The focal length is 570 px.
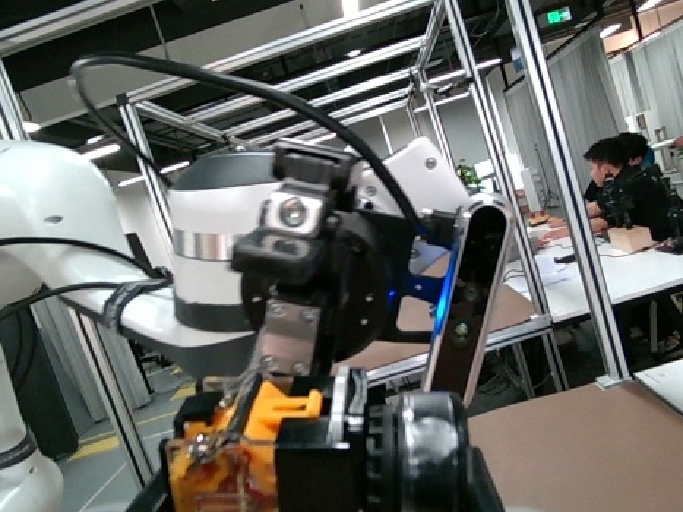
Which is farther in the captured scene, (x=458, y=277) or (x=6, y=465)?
(x=6, y=465)

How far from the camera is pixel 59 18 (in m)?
1.30

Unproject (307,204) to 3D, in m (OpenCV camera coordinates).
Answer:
(-0.015, -0.023, 0.253)

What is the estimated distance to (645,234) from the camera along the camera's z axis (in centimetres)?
247.1

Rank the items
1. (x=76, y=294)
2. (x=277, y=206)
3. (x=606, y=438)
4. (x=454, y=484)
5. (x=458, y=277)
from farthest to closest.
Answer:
(x=606, y=438)
(x=76, y=294)
(x=458, y=277)
(x=277, y=206)
(x=454, y=484)

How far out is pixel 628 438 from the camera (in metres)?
1.05

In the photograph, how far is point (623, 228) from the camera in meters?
2.57

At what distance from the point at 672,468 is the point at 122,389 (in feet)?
3.98

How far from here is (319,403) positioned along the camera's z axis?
5.22 inches

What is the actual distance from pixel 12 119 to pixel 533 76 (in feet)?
3.86

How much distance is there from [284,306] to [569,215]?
3.715 ft

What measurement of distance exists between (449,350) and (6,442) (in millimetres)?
596

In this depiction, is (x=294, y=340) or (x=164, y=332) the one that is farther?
(x=164, y=332)

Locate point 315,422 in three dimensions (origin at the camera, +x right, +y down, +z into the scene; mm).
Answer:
(-6, 37, 127)

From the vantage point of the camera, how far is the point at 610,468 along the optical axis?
975mm

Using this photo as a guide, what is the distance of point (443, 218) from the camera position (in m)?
0.29

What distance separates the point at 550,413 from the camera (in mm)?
1251

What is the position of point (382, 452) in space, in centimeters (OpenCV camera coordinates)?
(0.9, 4.4, 12.5)

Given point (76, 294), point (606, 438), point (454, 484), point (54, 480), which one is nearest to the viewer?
point (454, 484)

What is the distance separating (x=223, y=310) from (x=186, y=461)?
0.735ft

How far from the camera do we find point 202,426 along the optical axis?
0.419ft

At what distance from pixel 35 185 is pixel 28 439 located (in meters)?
0.38
